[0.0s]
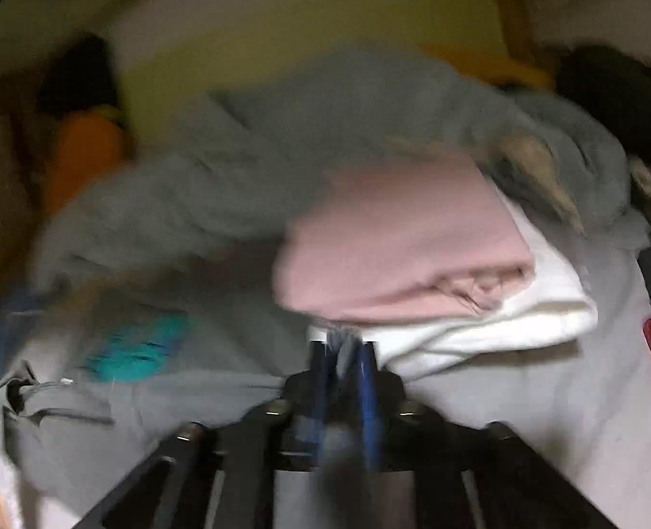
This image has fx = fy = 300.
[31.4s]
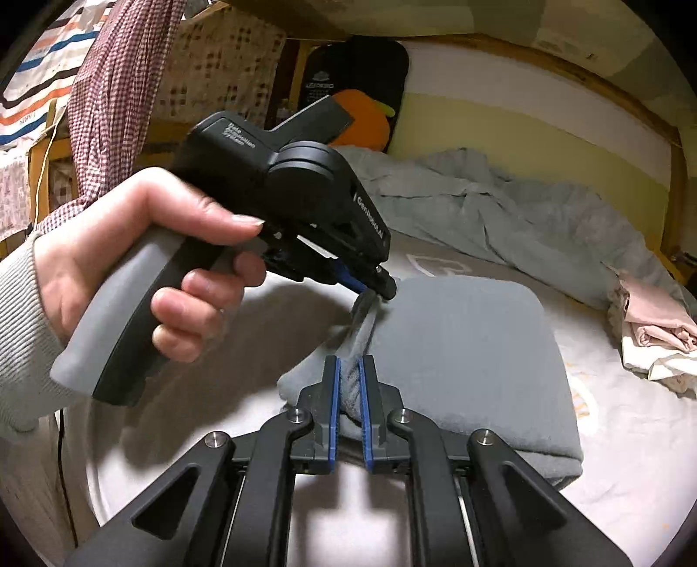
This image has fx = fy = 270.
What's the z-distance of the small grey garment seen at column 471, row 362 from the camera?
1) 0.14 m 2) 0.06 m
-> 1)
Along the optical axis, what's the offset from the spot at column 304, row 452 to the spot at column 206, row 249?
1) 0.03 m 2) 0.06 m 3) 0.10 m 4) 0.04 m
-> 4)
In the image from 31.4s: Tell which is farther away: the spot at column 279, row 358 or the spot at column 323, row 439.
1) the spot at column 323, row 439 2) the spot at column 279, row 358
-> 2)
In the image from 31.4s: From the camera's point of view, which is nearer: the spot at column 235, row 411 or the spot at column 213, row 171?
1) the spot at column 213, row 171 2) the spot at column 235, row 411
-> 1)
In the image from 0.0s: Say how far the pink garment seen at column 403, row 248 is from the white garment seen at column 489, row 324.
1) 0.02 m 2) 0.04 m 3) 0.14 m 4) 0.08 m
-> 4)
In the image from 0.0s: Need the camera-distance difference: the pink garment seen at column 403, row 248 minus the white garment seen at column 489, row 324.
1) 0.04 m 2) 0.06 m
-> 1)
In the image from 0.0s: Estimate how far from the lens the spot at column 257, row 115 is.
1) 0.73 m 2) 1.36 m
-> 1)
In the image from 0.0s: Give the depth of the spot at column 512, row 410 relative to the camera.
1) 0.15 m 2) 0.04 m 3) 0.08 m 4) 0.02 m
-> 1)
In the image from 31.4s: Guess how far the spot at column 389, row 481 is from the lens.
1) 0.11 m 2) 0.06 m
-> 1)
